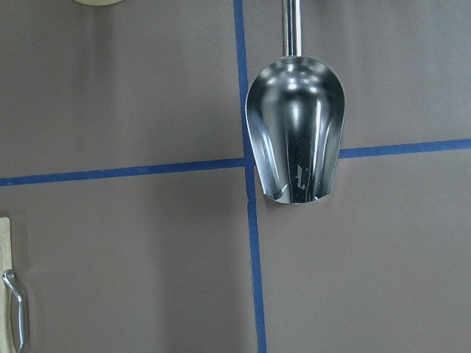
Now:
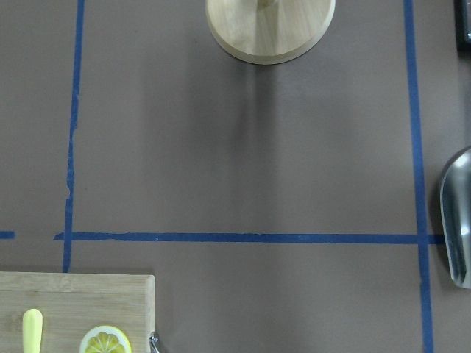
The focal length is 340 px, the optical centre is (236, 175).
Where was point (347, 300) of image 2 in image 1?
[183, 224]
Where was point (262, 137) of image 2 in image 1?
[101, 77]
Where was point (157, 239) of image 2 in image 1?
[9, 183]
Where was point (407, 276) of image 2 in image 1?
[236, 197]
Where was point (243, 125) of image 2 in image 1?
[83, 66]
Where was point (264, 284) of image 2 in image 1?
[108, 217]
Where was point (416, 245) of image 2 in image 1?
[243, 168]
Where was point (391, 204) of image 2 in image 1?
[220, 130]
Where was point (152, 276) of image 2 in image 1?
[6, 218]
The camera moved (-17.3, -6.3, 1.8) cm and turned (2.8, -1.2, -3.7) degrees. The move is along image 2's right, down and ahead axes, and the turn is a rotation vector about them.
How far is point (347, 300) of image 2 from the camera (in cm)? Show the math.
Match in image 1: (183, 224)
Lens distortion: small
With the camera's turn undone = (183, 224) rotated by (-2.8, 1.2, 3.7) degrees = (186, 238)
Parallax in x = 186 − 347 = -161 px
Pixels from centre = 186 − 236 = -50 px
Depth = (focal length × move right − pixels from centre × move ahead) / parallax = (340 × (-17.3) − (-50) × 1.8) / (-161) = (-5882 − (-90)) / (-161) = -5792 / (-161) = 36.0 cm
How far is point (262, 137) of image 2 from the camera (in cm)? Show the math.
Match in image 1: (101, 77)
Lens distortion: small
With the camera's turn undone = (101, 77) rotated by (-2.8, 1.2, 3.7) degrees = (117, 87)
Parallax in x = 117 − 262 = -145 px
Pixels from centre = 117 − 236 = -119 px
Depth = (focal length × move right − pixels from centre × move ahead) / parallax = (340 × (-17.3) − (-119) × 1.8) / (-145) = (-5882 − (-214.2)) / (-145) = -5667.8 / (-145) = 39.1 cm
